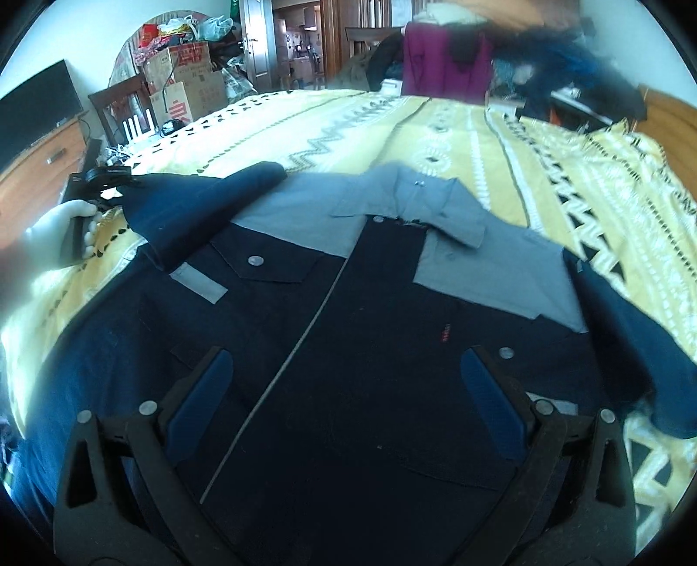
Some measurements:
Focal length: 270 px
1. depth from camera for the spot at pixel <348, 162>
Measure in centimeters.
40.2 cm
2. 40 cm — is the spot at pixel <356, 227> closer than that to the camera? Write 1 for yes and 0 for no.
1
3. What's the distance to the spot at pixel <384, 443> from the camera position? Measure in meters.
0.128 m
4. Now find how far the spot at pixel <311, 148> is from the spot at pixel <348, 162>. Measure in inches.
4.0 in
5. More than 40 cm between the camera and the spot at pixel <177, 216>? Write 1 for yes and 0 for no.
0
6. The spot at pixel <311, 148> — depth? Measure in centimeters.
45.2 cm
